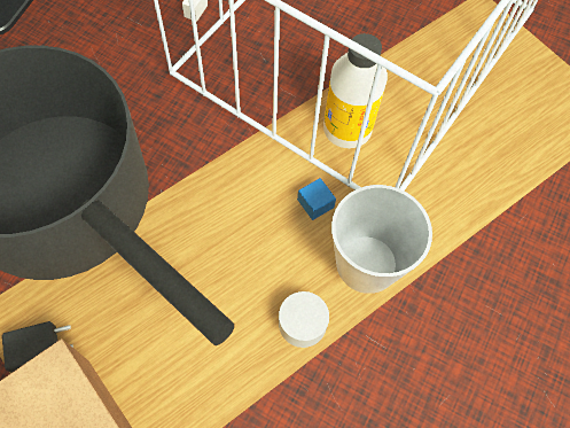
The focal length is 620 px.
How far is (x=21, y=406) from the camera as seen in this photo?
0.477m

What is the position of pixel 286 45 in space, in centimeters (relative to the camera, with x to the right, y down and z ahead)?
(0.1, -20.1, 74.4)

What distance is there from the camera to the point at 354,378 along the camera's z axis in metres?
0.581

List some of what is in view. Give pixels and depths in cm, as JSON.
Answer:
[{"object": "charger", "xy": [29, 343], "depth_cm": 56.7}, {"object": "block", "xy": [198, 4], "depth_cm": 74.2}, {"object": "cylinder", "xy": [303, 319], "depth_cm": 57.5}]

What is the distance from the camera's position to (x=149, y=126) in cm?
69.1

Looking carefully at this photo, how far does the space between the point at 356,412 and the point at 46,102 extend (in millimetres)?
450

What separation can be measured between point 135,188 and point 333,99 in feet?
0.703

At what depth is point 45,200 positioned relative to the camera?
644 mm

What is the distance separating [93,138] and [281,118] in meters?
0.208

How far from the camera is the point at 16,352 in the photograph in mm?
563

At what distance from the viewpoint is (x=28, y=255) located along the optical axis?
1.791ft

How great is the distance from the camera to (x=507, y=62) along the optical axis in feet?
2.434

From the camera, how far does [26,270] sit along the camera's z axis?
0.583 m

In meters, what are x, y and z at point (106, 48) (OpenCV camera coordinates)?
(-0.213, -0.196, 0.735)

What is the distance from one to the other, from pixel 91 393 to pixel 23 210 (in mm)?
243
